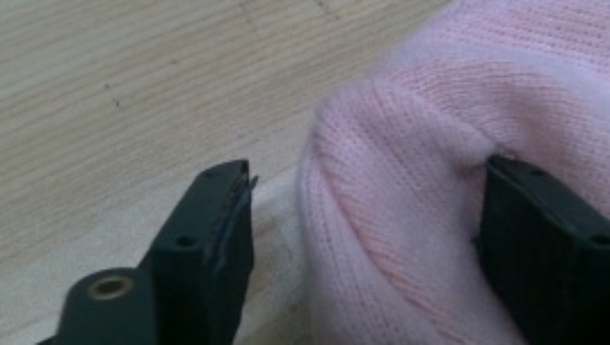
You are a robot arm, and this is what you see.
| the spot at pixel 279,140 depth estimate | 13.1 centimetres |
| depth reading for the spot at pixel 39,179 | 12.8 centimetres |
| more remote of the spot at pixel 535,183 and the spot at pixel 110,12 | the spot at pixel 110,12 |
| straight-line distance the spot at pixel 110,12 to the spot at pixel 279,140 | 6.2 centimetres |
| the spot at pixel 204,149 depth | 13.1 centimetres |
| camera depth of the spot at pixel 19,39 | 14.0 centimetres |
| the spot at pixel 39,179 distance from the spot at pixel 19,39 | 4.2 centimetres |
